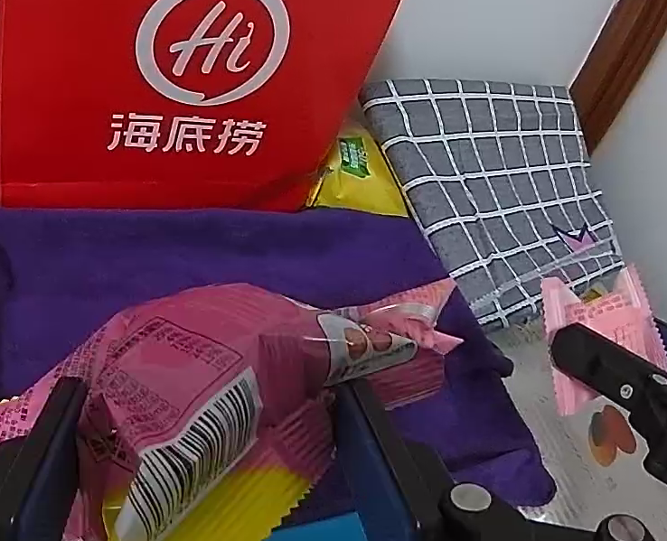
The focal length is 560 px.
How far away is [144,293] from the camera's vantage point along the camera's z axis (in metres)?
0.332

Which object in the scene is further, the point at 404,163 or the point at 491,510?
the point at 404,163

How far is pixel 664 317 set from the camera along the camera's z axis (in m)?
0.657

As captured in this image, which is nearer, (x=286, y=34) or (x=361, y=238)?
(x=286, y=34)

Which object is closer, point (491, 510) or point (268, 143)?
point (491, 510)

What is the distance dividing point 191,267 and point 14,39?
188 mm

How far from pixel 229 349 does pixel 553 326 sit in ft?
0.483

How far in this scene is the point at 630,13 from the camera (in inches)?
23.16

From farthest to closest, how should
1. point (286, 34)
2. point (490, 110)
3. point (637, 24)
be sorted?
point (637, 24) → point (490, 110) → point (286, 34)

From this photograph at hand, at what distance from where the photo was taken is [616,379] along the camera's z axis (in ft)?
0.585

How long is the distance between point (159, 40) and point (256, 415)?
223 millimetres

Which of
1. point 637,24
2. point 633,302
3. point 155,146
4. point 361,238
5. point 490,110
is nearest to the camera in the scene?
point 633,302

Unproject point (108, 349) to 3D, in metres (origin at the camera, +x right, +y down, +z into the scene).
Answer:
(-0.045, 0.017, 0.106)

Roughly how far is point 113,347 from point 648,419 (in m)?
0.165

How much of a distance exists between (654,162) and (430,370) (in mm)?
672

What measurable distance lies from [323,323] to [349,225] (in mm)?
298

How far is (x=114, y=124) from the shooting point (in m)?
0.285

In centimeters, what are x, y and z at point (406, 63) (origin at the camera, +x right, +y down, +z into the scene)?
(7.5, -19.3, 50.0)

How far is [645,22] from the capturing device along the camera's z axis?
586mm

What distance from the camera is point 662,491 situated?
42.0 cm

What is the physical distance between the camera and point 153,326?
10.9 centimetres

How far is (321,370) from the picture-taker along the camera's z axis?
4.50 inches

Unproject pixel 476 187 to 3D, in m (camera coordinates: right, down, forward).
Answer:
(0.133, -0.074, 0.495)
